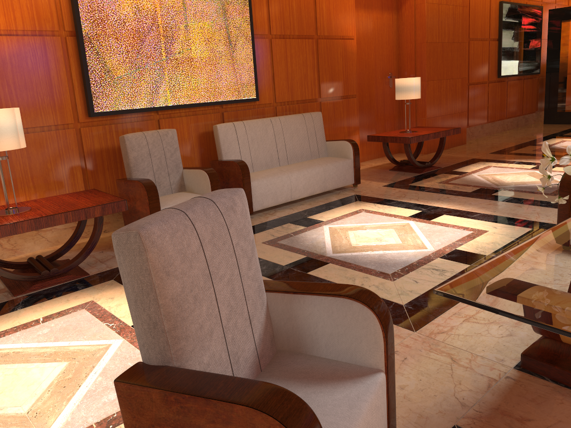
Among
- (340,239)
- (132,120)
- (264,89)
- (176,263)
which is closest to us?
(176,263)

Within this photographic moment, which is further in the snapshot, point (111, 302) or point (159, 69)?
point (159, 69)

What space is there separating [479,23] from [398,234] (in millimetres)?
6688

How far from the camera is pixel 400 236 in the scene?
4.12 metres

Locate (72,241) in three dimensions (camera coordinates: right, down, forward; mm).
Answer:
(-1725, 380, 4007)

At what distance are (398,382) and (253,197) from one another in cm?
306

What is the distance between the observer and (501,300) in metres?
1.78

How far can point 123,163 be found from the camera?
483cm

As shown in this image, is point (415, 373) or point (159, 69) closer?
point (415, 373)

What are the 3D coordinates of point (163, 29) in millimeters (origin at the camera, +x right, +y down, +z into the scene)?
(-1207, -1629, 4894)

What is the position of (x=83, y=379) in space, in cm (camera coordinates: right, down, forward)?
(-96, 88, 235)

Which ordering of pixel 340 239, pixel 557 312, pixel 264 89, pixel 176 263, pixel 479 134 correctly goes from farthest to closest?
1. pixel 479 134
2. pixel 264 89
3. pixel 340 239
4. pixel 557 312
5. pixel 176 263

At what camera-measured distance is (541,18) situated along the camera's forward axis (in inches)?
428

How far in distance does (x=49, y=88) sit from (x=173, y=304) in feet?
11.9

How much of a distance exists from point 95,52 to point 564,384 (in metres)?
4.29

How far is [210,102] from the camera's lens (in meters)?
5.35

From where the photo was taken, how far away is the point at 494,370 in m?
2.19

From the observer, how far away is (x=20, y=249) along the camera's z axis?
170 inches

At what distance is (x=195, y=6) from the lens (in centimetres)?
510

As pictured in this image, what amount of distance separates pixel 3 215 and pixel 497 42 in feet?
30.7

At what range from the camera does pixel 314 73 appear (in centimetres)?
645

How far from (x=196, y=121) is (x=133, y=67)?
0.88m

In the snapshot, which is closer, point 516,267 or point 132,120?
point 516,267
